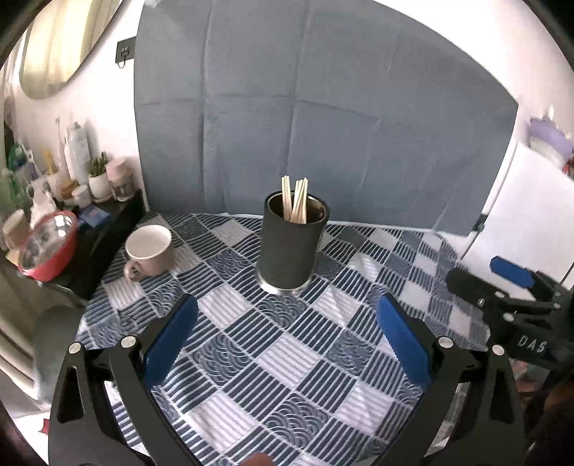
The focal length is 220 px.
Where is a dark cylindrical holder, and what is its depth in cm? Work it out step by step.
Pixel: (290, 245)
Edge pixels: (261, 240), (317, 247)
Size in the image = √((317 − 261)² + (247 − 240)²) = 56 px
Physical size ≈ 9.5 cm
Depth = focal length × physical size / size in the image = 220 × 9.5 / 56 = 37.3 cm
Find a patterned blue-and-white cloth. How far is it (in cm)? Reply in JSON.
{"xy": [301, 381], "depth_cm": 28.2}
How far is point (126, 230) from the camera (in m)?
0.45
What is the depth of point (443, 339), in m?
0.06
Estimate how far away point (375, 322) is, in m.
0.38
